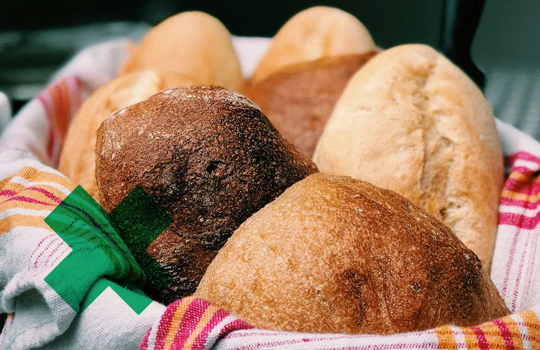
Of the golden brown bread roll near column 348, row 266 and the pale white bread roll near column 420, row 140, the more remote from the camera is the pale white bread roll.
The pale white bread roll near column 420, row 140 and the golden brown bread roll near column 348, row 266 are 10.5 cm apart.
